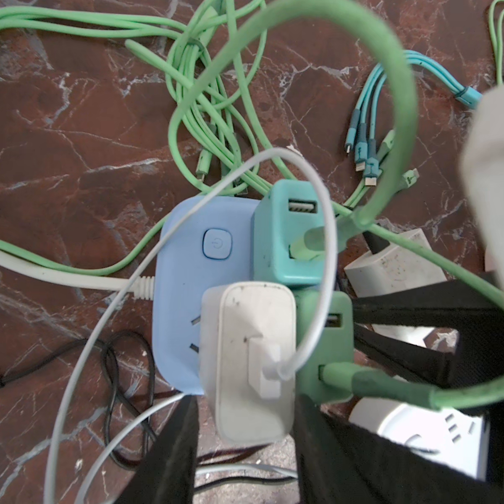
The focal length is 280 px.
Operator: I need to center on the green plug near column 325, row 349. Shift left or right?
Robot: right
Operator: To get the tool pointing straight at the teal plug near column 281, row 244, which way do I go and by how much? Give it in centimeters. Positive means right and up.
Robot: 1.4, 4.1
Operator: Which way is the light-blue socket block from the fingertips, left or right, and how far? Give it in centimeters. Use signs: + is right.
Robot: -3.0
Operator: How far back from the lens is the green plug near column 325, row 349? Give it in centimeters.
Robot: 11.0
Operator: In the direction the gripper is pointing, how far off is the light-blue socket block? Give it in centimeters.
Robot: 5.1
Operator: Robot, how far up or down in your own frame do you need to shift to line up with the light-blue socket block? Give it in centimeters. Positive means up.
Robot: 0.3
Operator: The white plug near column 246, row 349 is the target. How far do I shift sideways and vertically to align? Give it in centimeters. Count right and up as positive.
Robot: 0.1, 2.2
